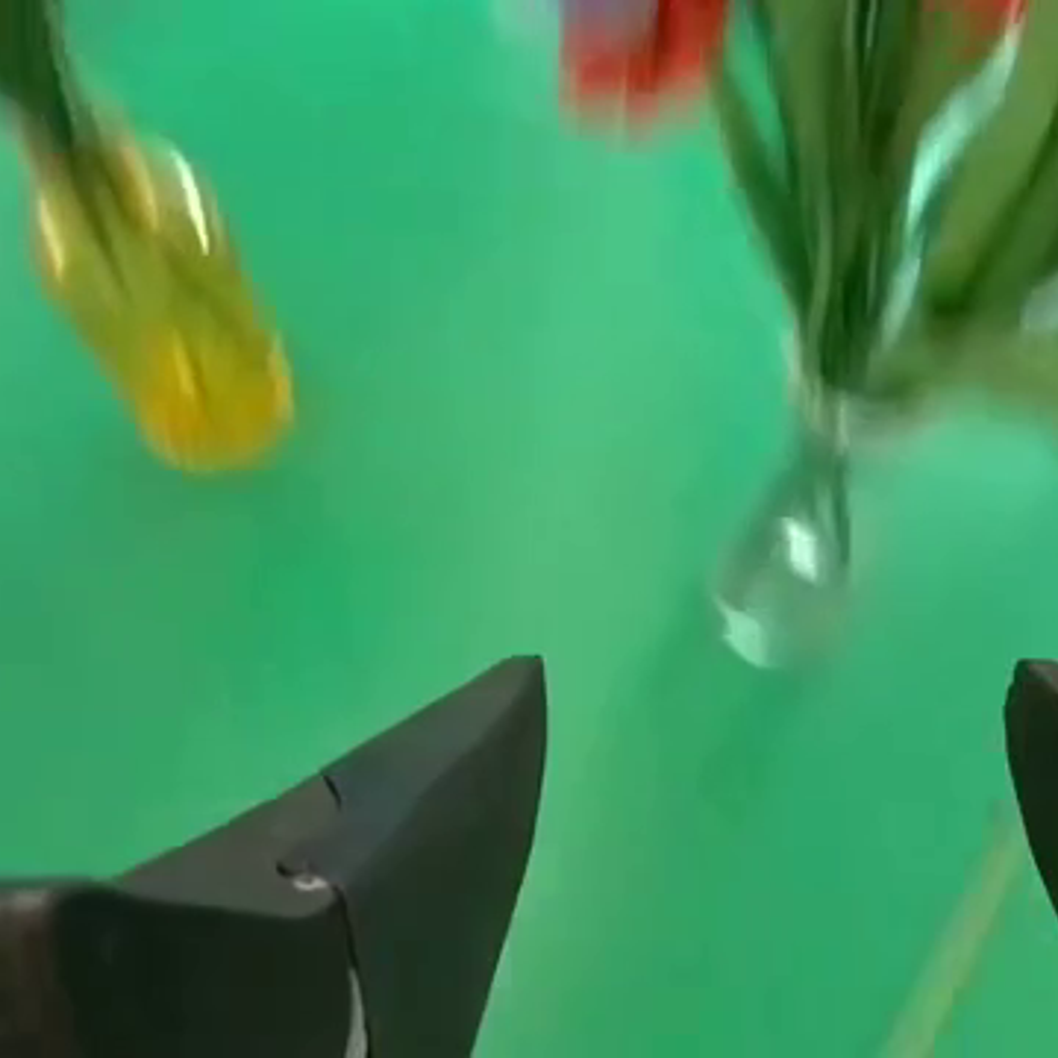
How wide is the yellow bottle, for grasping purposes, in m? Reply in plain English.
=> 0.060 metres wide.
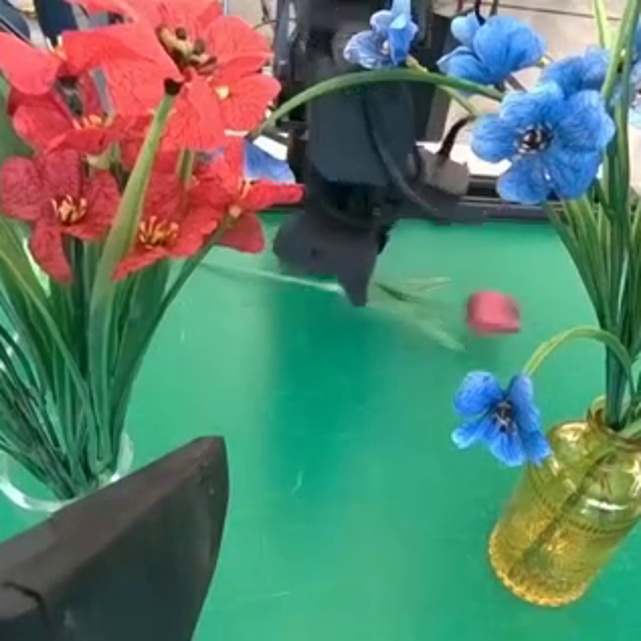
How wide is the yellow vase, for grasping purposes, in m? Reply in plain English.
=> 0.059 metres wide.
